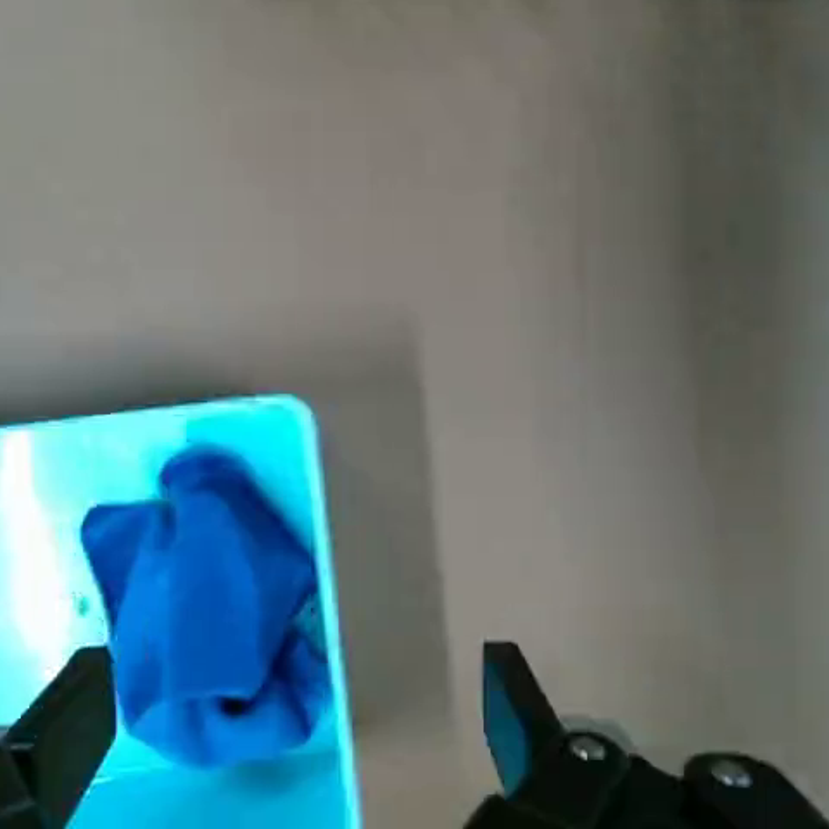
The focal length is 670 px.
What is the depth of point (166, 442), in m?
0.402
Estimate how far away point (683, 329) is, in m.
0.400
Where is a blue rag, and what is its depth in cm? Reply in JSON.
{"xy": [206, 579], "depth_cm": 35.4}
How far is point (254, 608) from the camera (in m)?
0.359
